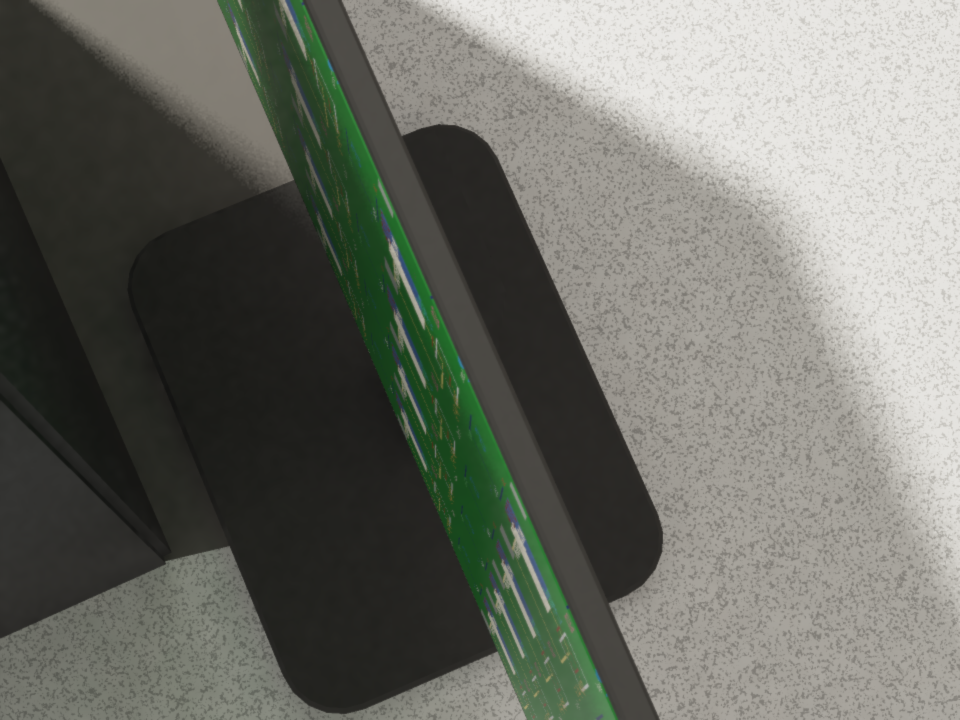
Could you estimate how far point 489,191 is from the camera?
38.06 inches

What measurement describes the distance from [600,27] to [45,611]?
34.9 cm

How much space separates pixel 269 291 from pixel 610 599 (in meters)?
0.194

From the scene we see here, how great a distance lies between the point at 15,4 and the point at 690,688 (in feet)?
1.372

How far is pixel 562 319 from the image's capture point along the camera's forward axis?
95.6cm

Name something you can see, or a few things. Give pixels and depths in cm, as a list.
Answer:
- monitor [335, 433]: 94.4 cm

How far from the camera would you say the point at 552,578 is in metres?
0.523

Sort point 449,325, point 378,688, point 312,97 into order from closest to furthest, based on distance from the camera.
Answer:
point 449,325 < point 312,97 < point 378,688

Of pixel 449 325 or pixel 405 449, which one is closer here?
pixel 449 325

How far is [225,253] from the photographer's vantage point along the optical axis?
0.959 meters

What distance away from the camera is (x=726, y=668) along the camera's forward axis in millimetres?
938

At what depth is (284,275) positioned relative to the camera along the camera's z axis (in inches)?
37.69

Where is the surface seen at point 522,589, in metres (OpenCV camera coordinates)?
(0.012, 0.063, 0.619)

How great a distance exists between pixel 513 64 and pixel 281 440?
0.197 m

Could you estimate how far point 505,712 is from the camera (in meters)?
0.932

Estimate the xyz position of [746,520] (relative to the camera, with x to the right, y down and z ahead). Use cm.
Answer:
(11.3, 6.8, 95.0)

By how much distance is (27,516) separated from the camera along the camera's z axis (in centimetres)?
72.9

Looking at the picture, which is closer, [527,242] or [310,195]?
[310,195]
